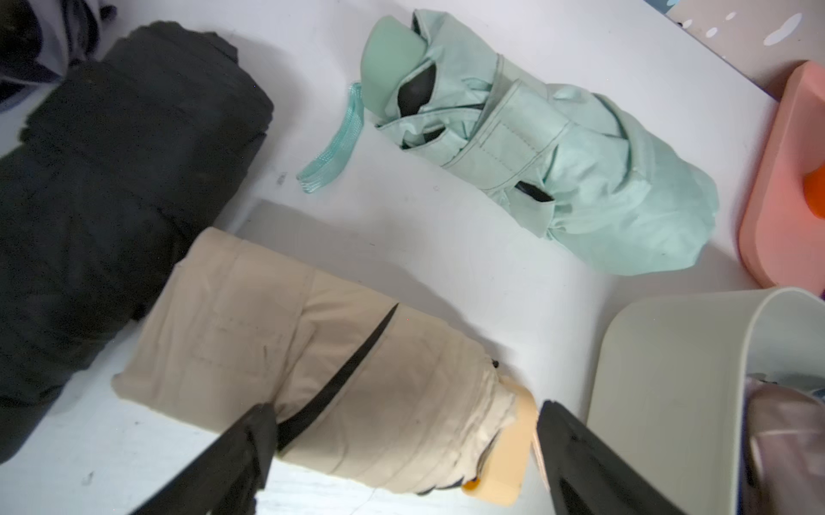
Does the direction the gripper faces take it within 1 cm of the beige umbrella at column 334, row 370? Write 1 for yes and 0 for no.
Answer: 0
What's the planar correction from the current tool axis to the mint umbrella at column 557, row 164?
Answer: In the gripper frame, pointing the fingers straight at the mint umbrella at column 557, row 164 calls for a shift of 6.8 cm right and 6.2 cm up.
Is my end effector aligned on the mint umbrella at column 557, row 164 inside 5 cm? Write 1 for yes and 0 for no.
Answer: 0
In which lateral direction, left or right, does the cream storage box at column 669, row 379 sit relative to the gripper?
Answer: From what I can see, right.
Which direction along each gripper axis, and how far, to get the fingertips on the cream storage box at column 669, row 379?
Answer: You'd move 13.1 cm right, 3.0 cm down and 3.9 cm forward.
